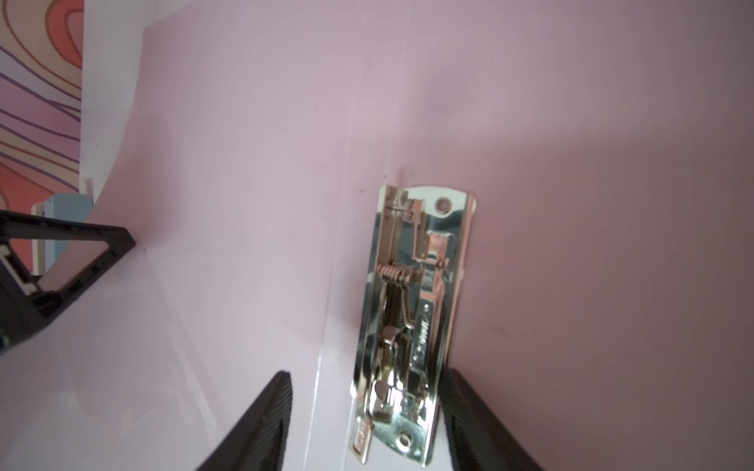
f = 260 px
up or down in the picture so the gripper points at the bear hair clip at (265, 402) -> Bear hair clip not visible
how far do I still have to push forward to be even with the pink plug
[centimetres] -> Pink plug not found
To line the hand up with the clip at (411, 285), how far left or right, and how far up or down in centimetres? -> 1.8 cm right / 3.1 cm up
